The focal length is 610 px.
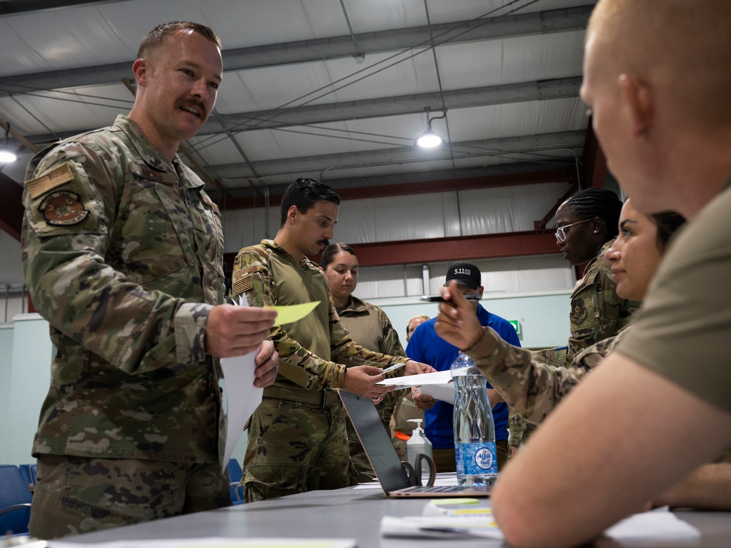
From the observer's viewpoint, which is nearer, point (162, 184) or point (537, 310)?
point (162, 184)

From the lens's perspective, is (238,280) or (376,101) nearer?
(238,280)

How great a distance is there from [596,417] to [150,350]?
2.95ft

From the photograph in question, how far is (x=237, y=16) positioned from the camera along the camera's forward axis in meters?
5.53

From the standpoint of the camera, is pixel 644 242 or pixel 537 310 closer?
pixel 644 242

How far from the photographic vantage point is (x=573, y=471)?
533mm

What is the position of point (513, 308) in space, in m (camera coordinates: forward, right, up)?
(7.60, 1.87, -0.43)

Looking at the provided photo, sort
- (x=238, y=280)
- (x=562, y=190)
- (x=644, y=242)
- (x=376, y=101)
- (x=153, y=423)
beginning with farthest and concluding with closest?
(x=562, y=190) → (x=376, y=101) → (x=238, y=280) → (x=644, y=242) → (x=153, y=423)

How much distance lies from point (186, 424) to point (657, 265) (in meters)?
1.22

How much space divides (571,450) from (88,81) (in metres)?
6.77

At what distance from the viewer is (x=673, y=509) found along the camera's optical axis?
940 millimetres

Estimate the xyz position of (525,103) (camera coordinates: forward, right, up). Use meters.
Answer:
(7.32, 1.94, 2.07)

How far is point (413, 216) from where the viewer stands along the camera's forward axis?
918 cm

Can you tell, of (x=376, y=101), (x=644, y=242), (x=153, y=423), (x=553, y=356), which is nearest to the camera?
(x=153, y=423)

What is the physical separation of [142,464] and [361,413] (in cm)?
53

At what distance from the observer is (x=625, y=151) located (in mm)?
704

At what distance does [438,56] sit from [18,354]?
20.7 ft

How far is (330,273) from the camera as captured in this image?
393cm

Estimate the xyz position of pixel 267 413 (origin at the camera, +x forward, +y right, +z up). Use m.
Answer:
(2.17, -0.35, -0.50)

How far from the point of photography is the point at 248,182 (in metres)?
9.36

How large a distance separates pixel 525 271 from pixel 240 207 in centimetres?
449

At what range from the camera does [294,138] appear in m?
7.99

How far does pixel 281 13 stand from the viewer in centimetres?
552
